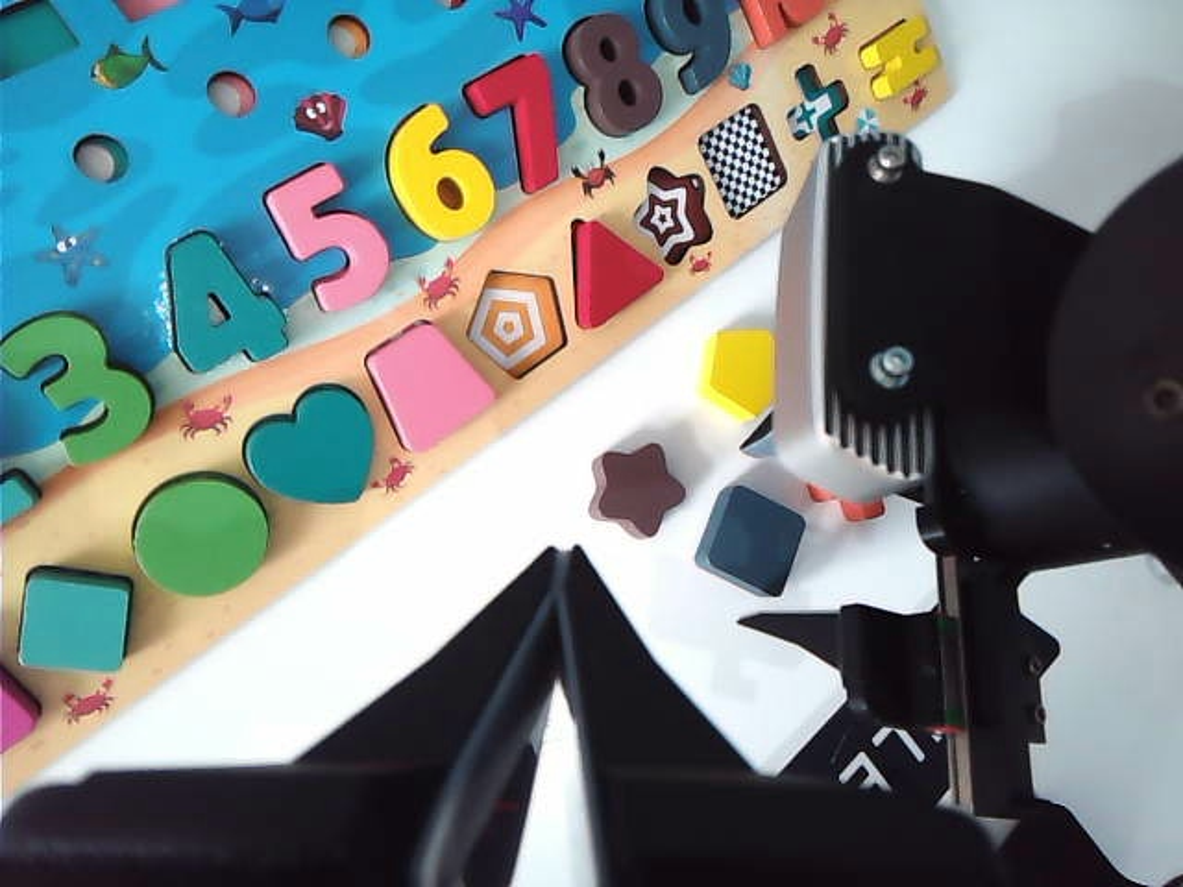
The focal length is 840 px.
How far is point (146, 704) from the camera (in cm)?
20.1
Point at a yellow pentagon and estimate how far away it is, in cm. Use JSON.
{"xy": [736, 361], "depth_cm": 26.4}
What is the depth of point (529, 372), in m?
0.241
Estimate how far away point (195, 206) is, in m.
0.194
